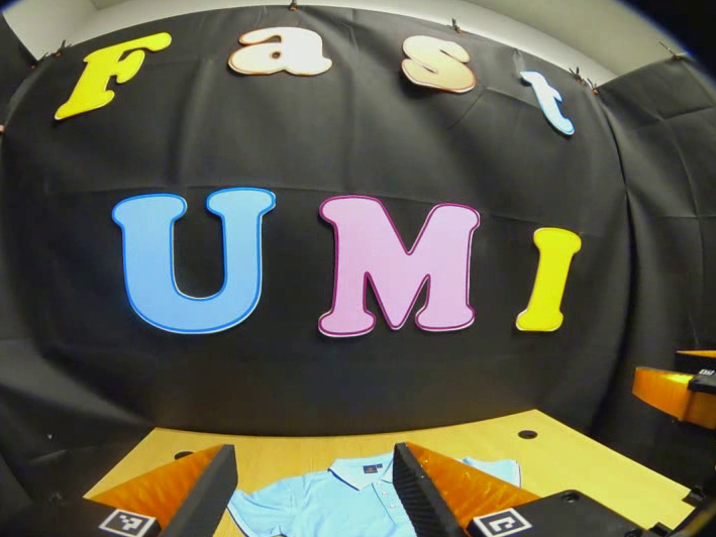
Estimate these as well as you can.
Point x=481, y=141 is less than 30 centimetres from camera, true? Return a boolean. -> False
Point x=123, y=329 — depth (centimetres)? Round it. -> About 53 centimetres.
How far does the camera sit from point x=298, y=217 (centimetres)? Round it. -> About 61 centimetres.
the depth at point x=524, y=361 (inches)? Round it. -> About 30 inches.
